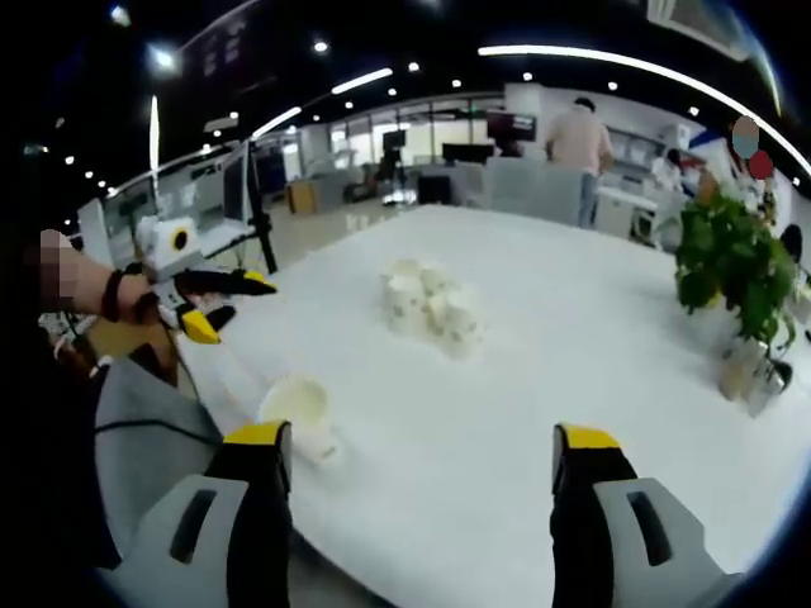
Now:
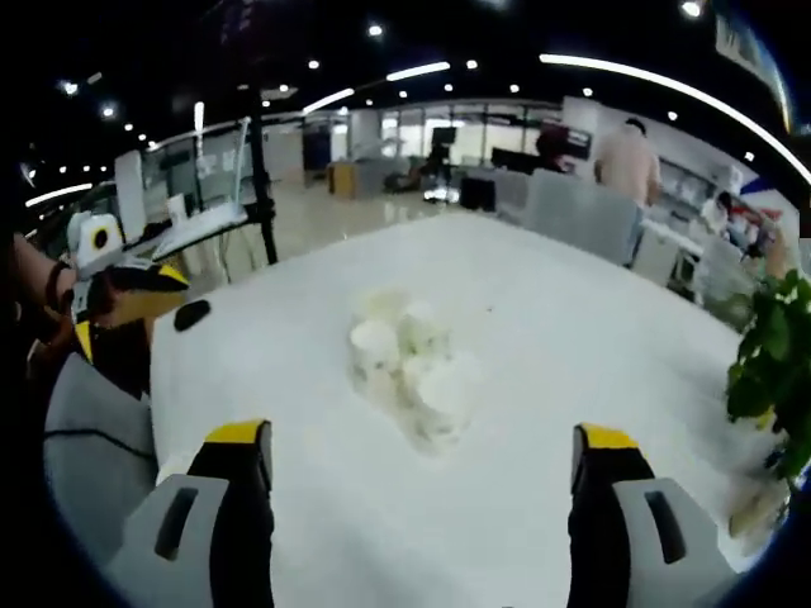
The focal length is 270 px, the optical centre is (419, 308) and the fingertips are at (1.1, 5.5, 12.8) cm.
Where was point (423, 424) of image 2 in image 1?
[454, 329]
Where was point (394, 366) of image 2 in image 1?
[423, 303]
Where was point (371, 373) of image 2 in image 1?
[408, 309]
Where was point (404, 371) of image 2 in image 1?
[431, 306]
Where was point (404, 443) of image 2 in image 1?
[442, 354]
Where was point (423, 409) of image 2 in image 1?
[454, 315]
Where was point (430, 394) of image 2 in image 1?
[457, 301]
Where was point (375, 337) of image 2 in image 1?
[407, 283]
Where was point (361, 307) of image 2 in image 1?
[386, 270]
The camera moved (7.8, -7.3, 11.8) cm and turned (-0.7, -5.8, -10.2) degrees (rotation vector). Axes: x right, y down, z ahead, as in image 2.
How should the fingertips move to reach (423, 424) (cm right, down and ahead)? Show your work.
Same point in image 1: (454, 329)
Lens distortion: too large to triangulate
Depth ≈ 23.2 cm
Right of the camera ≈ 0.4 cm
Down from the camera ≈ 10.7 cm
From the fingertips = (right, down, depth) - fingertips = (0.4, 10.7, 23.2) - (1.1, 5.5, 12.8) = (-0.7, 5.2, 10.4) cm
Between the fingers? no
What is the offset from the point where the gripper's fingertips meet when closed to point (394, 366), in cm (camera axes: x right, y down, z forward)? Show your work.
Same point in image 1: (423, 303)
Lens distortion: small
With the camera's turn undone = (423, 303) rotated by (0.7, 5.8, 10.2) degrees = (451, 303)
Disparity in y = 303 - 366 = -63 px
Pixels from centre = 303 - 308 = -5 px
Depth = (focal length · move down - pixels from centre · move ahead) / disparity = (270 · (-7.3) - (-5) · 11.8) / (-63) = (-1971 - (-59)) / (-63) = -1912 / (-63) = 30.3 cm
Right of the camera ≈ -2.8 cm
Down from the camera ≈ 6.7 cm
From the fingertips = (right, down, depth) - fingertips = (-2.8, 6.7, 30.3) - (1.1, 5.5, 12.8) = (-3.9, 1.2, 17.5) cm
Between the fingers? no
